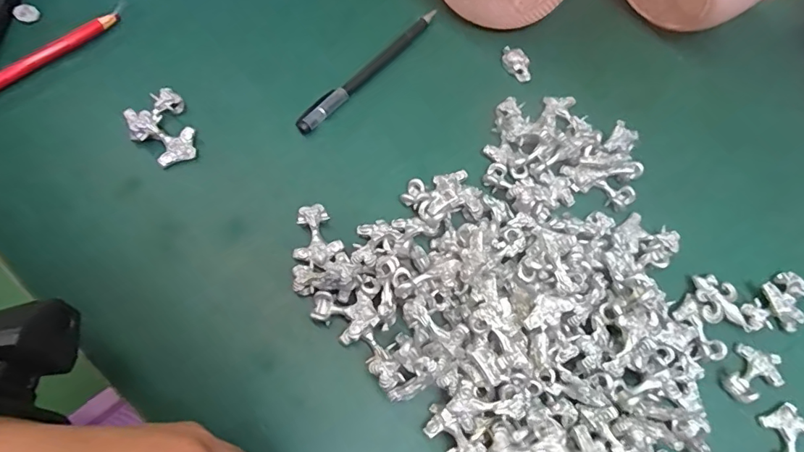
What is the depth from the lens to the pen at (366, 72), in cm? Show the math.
Edge pixels: (299, 129), (435, 9)
Real size parallel to the image plane ≈ 13.7 cm
Size in pixels = √((435 - 299)² + (129 - 9)²) = 181 px
Focal length ≈ 480 px
Distance = focal length × real size / size in pixels = 480 × 13.7 / 181 = 36.3 cm
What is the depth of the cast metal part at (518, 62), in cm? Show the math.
Edge pixels: (503, 48), (530, 79)
Real size parallel to the image plane ≈ 3.3 cm
Size in pixels = √((530 - 503)² + (79 - 48)²) = 41 px
Distance = focal length × real size / size in pixels = 480 × 3.3 / 41 = 38.6 cm
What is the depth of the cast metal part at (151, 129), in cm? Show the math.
Edge pixels: (151, 93), (178, 163)
Real size parallel to the image plane ≈ 4.9 cm
Size in pixels = √((178 - 151)² + (163 - 93)²) = 75 px
Distance = focal length × real size / size in pixels = 480 × 4.9 / 75 = 31.4 cm
